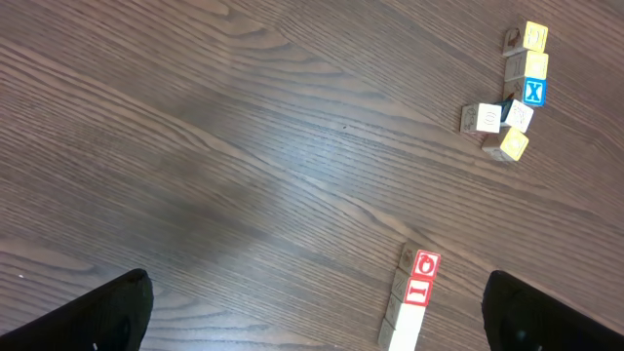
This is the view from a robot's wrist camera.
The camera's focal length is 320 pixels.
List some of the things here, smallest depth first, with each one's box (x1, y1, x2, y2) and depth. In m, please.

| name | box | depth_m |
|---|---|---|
| white block | [385, 294, 426, 332] | 0.342 |
| white block | [392, 268, 433, 306] | 0.343 |
| white block | [460, 103, 502, 134] | 0.349 |
| white block | [503, 21, 548, 57] | 0.358 |
| yellow letter block | [505, 51, 549, 82] | 0.359 |
| white block | [498, 99, 534, 133] | 0.360 |
| yellow letter block | [482, 127, 528, 161] | 0.360 |

